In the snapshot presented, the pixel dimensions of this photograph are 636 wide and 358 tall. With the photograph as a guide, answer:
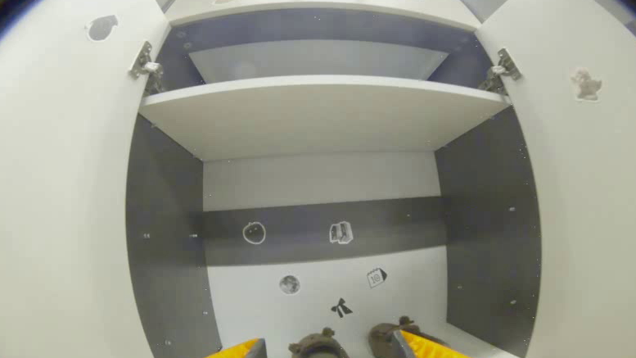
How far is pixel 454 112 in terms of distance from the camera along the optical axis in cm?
35.2

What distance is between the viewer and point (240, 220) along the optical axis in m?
0.477

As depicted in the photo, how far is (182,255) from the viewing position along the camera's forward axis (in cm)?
35.4

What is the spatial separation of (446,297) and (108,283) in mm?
586

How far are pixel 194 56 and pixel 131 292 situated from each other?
42.0cm

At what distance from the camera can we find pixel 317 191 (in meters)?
0.504

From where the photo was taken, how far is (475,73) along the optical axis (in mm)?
361

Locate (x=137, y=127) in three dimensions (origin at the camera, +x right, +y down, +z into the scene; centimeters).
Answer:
(-21.4, -7.7, 25.4)

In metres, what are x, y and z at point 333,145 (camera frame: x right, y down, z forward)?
(0.029, -0.072, 0.485)

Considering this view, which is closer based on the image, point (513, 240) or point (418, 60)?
point (513, 240)

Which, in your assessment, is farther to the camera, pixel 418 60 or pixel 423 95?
pixel 418 60

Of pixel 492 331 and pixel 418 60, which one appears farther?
pixel 418 60

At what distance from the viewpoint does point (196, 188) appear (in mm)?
456

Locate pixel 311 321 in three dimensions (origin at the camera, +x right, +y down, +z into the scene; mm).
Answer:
(-13, 308, 432)

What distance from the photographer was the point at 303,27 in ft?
1.141

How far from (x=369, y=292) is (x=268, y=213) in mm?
262

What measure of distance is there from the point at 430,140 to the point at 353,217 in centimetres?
23.0

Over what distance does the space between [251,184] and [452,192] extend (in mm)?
404

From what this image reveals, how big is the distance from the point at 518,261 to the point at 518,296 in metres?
0.065

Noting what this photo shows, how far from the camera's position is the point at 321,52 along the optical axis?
42.0cm

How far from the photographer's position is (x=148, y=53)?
22.7cm
